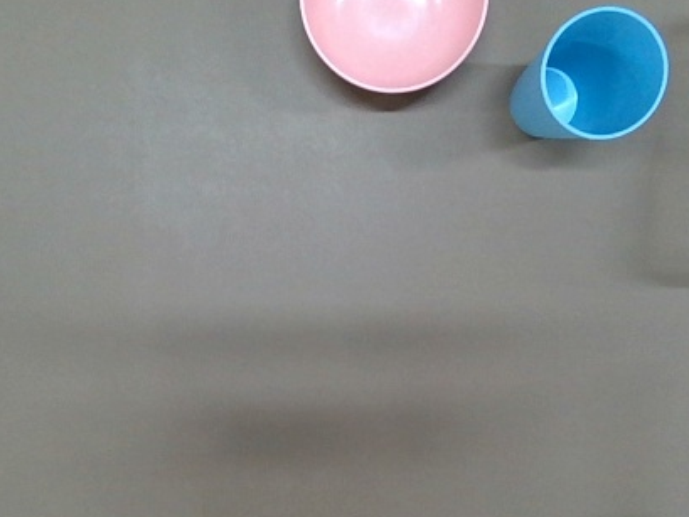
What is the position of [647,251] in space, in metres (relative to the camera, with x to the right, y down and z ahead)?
(0.252, -0.004, 0.565)

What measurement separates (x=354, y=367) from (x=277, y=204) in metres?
0.152

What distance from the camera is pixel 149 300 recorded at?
1.753 feet

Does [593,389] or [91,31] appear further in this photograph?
[593,389]

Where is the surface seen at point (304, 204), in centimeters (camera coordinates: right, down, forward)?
(-3.4, -4.3, 54.0)

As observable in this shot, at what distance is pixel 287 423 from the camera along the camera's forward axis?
1.803ft

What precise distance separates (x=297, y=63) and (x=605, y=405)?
388mm

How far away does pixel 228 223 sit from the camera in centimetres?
53.6

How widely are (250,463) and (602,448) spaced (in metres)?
0.307

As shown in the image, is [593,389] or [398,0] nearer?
[398,0]

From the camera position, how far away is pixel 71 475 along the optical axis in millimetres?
539

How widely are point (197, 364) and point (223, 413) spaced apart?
4.8 centimetres

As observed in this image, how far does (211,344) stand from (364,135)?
21.3 centimetres

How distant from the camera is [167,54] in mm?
525

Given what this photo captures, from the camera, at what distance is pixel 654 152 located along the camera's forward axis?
0.560 m

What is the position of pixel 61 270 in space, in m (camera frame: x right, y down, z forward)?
(-0.236, 0.010, 0.527)

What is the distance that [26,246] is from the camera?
52.4cm

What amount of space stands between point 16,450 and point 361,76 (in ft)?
1.394

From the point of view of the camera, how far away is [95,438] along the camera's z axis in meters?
0.538

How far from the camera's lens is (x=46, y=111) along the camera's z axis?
1.705 ft
